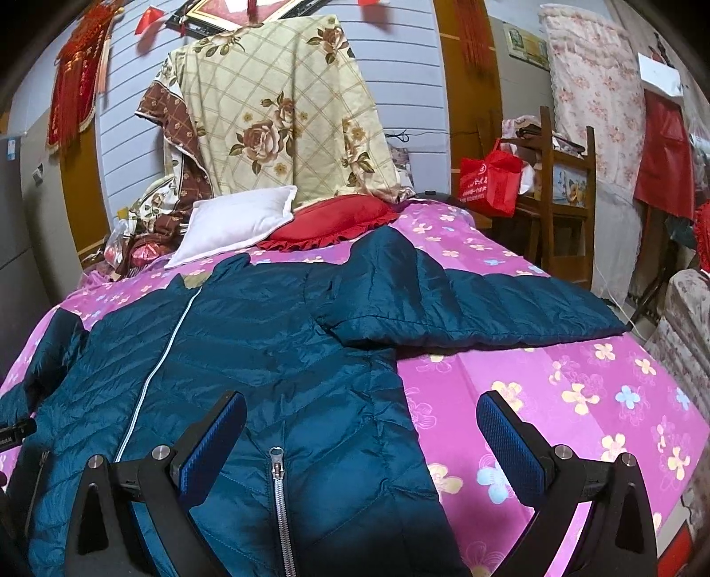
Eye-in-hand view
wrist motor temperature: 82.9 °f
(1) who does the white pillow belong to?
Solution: i can't tell who owns the white pillow from a photo.
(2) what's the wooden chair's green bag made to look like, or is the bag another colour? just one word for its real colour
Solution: red
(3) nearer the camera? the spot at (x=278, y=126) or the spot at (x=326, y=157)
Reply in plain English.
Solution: Going with the spot at (x=278, y=126).
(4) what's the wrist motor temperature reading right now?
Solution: the wrist motor temperature reads 82.9 °f.
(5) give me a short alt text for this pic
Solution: puffer jacket spread on a floral bed
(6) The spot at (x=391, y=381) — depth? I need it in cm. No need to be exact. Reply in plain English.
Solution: The depth is 23 cm.
